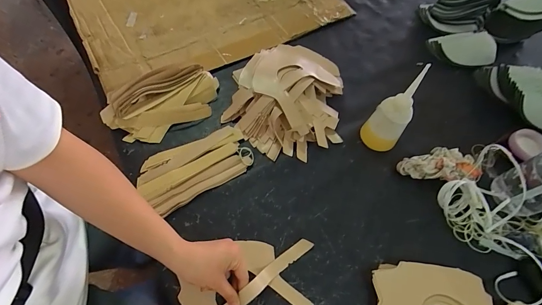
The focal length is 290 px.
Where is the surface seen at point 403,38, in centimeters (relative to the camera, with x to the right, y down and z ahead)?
(33.3, -28.7, 71.9)

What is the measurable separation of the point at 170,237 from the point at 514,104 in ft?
2.318

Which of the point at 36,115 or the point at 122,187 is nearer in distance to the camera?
the point at 36,115

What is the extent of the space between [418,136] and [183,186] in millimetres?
480

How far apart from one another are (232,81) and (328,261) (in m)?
0.403

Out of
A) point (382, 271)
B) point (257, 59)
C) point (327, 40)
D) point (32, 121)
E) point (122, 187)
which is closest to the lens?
point (32, 121)

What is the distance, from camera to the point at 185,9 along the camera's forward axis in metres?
0.702

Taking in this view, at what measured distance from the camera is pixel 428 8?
754 millimetres

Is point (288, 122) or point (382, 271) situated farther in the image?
point (288, 122)

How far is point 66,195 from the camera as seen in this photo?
0.340 metres

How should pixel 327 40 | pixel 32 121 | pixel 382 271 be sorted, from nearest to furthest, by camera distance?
pixel 32 121, pixel 382 271, pixel 327 40

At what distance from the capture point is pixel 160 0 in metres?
0.726

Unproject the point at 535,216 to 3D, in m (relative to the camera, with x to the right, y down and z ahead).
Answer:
(0.454, 0.109, 0.502)

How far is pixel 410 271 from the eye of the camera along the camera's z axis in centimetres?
43.7

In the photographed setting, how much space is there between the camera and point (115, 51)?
2.026 ft

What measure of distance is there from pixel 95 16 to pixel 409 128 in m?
0.749

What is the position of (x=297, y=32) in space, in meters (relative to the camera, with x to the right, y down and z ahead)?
(0.063, -0.287, 0.684)

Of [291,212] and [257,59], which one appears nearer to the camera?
[291,212]

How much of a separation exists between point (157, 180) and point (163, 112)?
0.134 m

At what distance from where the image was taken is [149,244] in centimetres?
36.7

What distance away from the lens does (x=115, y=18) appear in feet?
2.173

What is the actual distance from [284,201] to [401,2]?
65.9 cm

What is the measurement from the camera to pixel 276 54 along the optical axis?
604 mm
